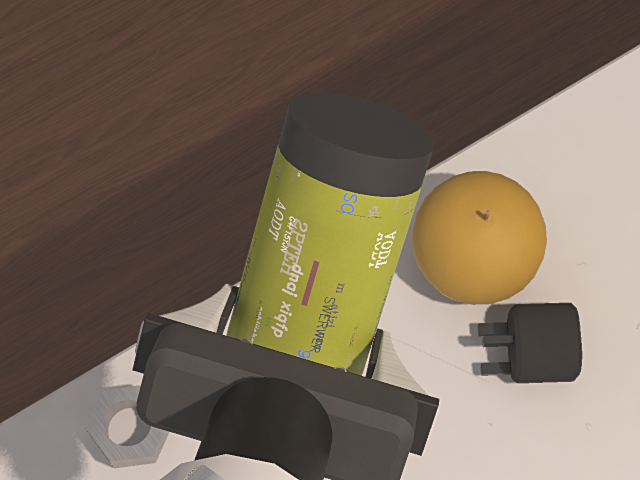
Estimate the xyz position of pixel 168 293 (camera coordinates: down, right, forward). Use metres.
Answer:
(0.050, -0.142, 1.599)

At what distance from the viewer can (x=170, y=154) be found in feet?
5.385

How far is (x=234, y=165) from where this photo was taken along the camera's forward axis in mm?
1639

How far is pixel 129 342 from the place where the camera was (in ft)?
5.199

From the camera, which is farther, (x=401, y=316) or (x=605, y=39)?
(x=605, y=39)

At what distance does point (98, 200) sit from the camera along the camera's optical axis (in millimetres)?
1626

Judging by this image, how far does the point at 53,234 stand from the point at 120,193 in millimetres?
75

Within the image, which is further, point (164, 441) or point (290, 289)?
point (164, 441)

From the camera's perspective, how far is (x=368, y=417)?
0.566 metres

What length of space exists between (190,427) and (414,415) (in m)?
0.076

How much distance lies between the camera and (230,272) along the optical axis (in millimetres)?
1606

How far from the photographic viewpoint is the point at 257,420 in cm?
53.3

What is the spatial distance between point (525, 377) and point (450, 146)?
2.516ft

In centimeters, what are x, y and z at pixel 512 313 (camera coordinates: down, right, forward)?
(3.9, 10.2, 90.3)

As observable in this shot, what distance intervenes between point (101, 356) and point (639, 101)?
0.742 metres

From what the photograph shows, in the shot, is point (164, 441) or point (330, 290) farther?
point (164, 441)

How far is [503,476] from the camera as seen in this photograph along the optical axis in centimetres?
90.8
